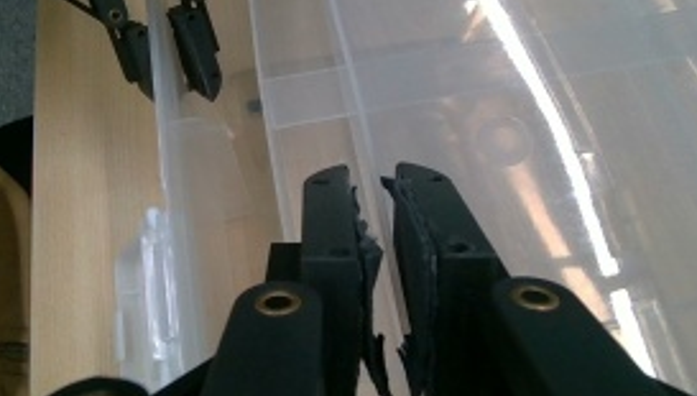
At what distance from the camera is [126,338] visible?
0.21 meters

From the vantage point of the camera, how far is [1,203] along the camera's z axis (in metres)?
0.30

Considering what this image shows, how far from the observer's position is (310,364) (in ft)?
0.20

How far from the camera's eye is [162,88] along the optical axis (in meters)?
0.21

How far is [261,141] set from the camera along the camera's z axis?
0.31 metres

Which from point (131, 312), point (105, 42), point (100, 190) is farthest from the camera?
point (105, 42)

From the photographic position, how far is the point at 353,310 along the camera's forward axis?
3.13 inches

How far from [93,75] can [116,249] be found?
112 millimetres

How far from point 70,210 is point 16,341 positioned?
2.90 inches

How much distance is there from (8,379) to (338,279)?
0.925ft

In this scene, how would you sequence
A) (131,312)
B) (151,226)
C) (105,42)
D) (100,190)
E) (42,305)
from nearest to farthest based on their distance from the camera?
(151,226)
(131,312)
(42,305)
(100,190)
(105,42)

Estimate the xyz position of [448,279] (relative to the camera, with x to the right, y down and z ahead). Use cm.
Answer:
(1.4, 1.1, 7.8)

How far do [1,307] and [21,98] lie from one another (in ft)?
2.95

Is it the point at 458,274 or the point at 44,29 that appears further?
the point at 44,29

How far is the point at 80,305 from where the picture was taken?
274 mm

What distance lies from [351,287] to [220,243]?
21.8 cm

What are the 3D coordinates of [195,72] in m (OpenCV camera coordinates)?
(-0.068, -0.055, 0.241)

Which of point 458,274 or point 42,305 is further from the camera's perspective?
point 42,305

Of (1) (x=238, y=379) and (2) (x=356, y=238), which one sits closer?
(1) (x=238, y=379)

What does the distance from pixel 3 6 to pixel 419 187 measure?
131.4 cm

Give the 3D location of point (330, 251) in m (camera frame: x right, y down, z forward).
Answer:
(-0.003, 0.008, 0.081)

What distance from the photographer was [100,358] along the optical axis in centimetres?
26.4

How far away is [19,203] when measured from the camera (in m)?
0.31
